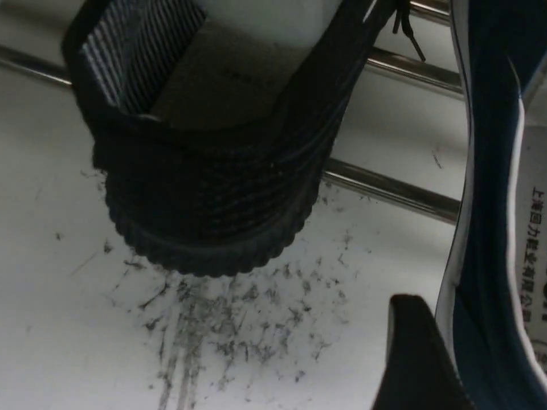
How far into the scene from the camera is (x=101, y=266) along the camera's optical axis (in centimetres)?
29.9

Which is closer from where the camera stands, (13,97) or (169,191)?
(169,191)

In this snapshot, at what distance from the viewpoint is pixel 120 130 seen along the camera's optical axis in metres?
0.15

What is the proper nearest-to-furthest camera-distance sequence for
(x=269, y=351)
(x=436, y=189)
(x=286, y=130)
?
(x=286, y=130), (x=269, y=351), (x=436, y=189)

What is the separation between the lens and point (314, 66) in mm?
172

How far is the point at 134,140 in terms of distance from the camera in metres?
0.15

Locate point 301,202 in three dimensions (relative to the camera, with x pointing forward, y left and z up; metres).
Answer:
(0.207, -0.011, 0.001)

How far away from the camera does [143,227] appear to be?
0.626 ft

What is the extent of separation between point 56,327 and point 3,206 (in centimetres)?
8.0

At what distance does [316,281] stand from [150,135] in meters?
0.17

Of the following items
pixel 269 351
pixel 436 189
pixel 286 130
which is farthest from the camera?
pixel 436 189

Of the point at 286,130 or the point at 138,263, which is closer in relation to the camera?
the point at 286,130

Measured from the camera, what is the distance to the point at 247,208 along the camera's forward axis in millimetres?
180

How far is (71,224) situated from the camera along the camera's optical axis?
12.09 inches

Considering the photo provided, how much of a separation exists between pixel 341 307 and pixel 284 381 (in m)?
0.05

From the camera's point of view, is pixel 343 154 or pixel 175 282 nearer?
pixel 175 282

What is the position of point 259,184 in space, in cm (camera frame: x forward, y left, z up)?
(17.4, 0.5, 0.7)

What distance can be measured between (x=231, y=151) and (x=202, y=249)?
52 millimetres

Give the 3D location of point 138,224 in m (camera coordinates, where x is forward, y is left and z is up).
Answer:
(0.191, 0.049, -0.007)

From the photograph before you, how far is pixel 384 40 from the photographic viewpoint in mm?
347

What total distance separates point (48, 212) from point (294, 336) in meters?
0.16

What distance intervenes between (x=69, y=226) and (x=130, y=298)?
5.6cm

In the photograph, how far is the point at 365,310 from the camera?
29.0cm
